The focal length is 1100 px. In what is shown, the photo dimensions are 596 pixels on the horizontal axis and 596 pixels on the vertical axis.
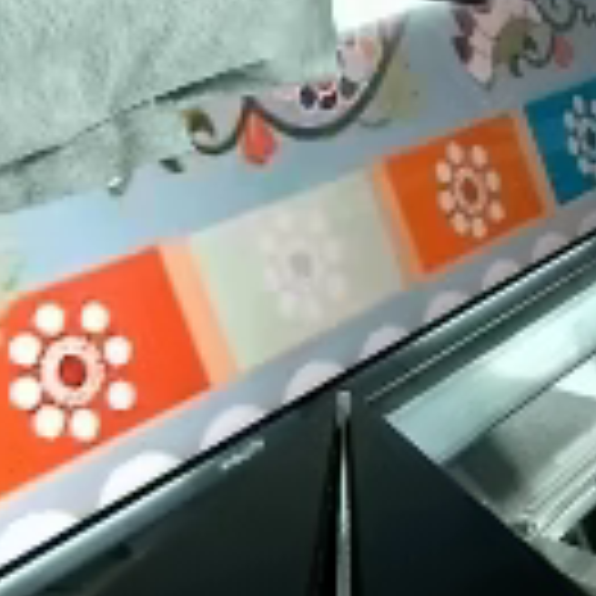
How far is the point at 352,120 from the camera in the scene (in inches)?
24.82

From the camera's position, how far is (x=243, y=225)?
570 millimetres

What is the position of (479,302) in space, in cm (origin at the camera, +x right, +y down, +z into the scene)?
(11.3, 0.3, 67.4)

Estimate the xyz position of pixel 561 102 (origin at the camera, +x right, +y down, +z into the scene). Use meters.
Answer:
(0.186, -0.138, 0.762)

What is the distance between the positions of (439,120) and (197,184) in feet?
0.628

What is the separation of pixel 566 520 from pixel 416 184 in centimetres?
21.8

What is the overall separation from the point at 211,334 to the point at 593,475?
0.267 m

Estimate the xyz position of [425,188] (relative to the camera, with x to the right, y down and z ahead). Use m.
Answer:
(0.077, -0.066, 0.661)

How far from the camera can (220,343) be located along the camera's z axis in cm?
55.0

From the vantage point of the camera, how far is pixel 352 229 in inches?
24.35

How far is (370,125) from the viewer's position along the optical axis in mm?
639

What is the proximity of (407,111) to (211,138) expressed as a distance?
0.149m

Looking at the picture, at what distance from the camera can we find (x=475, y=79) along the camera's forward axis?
704 mm

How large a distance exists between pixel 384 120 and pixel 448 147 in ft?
0.180

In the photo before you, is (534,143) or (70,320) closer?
(70,320)

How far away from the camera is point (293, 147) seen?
0.599 m

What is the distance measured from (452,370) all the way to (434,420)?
0.113 ft

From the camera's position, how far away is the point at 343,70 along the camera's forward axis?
630 mm

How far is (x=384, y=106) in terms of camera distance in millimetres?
648

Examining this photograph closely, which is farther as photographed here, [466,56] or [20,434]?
[466,56]

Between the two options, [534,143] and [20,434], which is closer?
[20,434]
